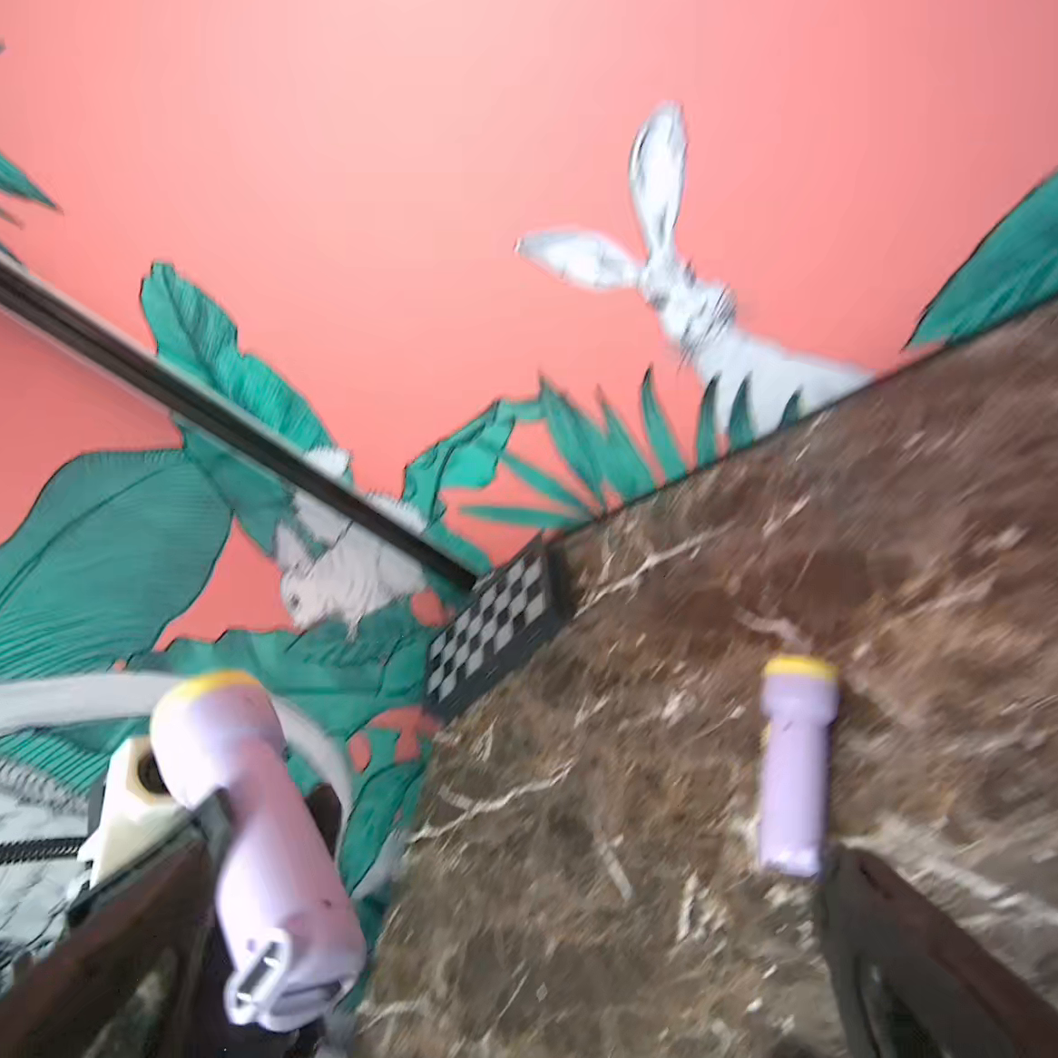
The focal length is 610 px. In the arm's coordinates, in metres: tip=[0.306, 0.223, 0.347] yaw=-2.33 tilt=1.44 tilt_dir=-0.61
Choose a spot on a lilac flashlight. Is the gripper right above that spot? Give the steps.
Lilac flashlight: pixel (801, 697)
Spot straight below the gripper: below the picture
Error right in the picture ~ -0.045 m
Error up in the picture ~ 0.211 m
Picture right, in the arm's axes = (cos(yaw), sin(yaw)) = (cos(-2.33), sin(-2.33)) = (-0.688, -0.725)
Picture up, in the arm's axes = (-sin(yaw), cos(yaw)) = (0.725, -0.688)
Move = error right * picture right + error up * picture up = -0.045 * (-0.688, -0.725) + 0.211 * (0.725, -0.688) = (0.184, -0.113) m
Target = tip + move = (0.306, 0.223) + (0.184, -0.113) = (0.490, 0.110) m
Length of the move = sqrt(0.184**2 + (-0.113)**2) = 0.216 m
Lined up (within 0.02 m)? 0.216 >= 0.02, so no
